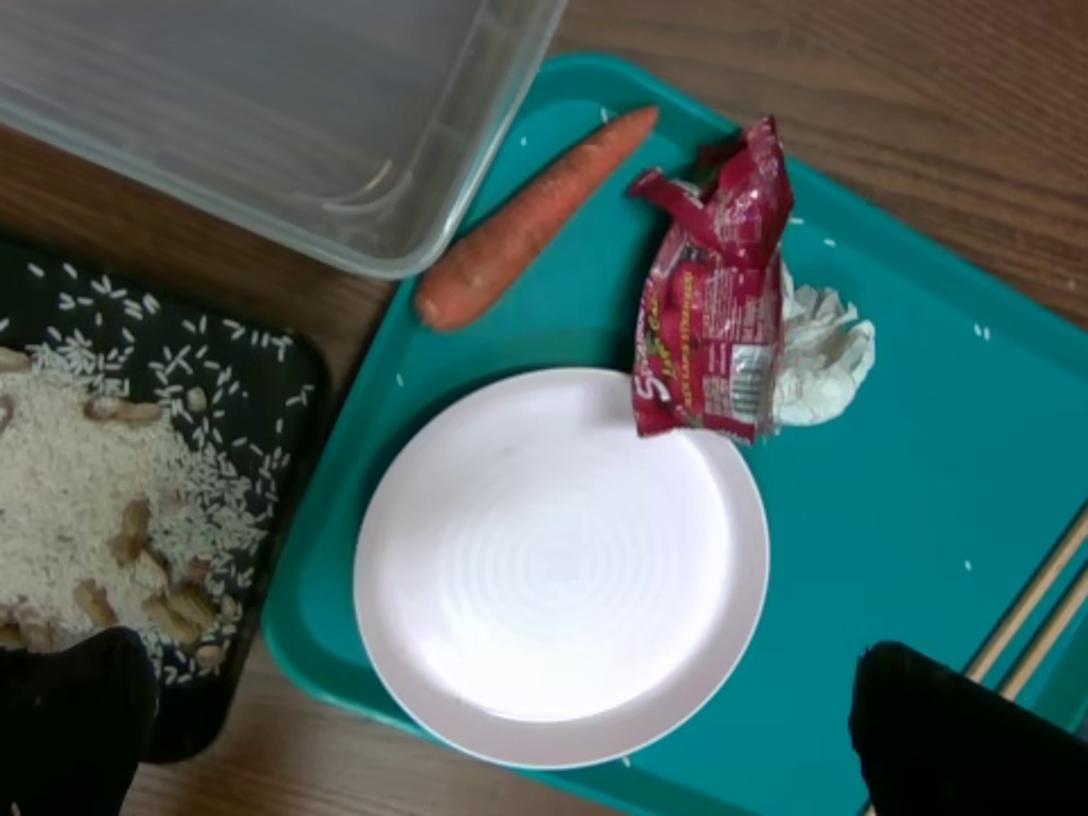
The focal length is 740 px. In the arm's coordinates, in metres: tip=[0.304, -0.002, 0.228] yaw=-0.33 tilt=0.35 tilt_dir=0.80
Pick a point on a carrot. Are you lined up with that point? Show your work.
Carrot: at (486, 261)
Where the gripper would land: (419, 410)
Offset right in the image ≈ 0.026 m
Offset up in the image ≈ 0.064 m
Image right, in the arm's axes = (cos(yaw), sin(yaw)) = (cos(-0.33), sin(-0.33)) = (0.946, -0.324)
Image up, in the arm's axes = (-sin(yaw), cos(yaw)) = (0.324, 0.946)
Move = offset right × image right + offset up × image up = 0.026 × (0.946, -0.324) + 0.064 × (0.324, 0.946) = (0.045, 0.052) m
Target = tip + move = (0.304, -0.002) + (0.045, 0.052) = (0.349, 0.050) m
Distance to move = √(0.045² + 0.052²) = 0.069 m
Lined up (within 0.02 m)? 0.069 ≥ 0.02, so no
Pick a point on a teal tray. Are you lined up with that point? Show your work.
Teal tray: at (928, 490)
Where the gripper would land: (419, 410)
Offset right in the image ≈ 0.255 m
Offset up in the image ≈ -0.044 m
Image right, in the arm's axes = (cos(yaw), sin(yaw)) = (cos(-0.33), sin(-0.33)) = (0.946, -0.324)
Image up, in the arm's axes = (-sin(yaw), cos(yaw)) = (0.324, 0.946)
Move = offset right × image right + offset up × image up = 0.255 × (0.946, -0.324) + (-0.044) × (0.324, 0.946) = (0.227, -0.124) m
Target = tip + move = (0.304, -0.002) + (0.227, -0.124) = (0.531, -0.126) m
Distance to move = √(0.227² + (-0.124)²) = 0.259 m
Lined up (within 0.02 m)? 0.259 ≥ 0.02, so no
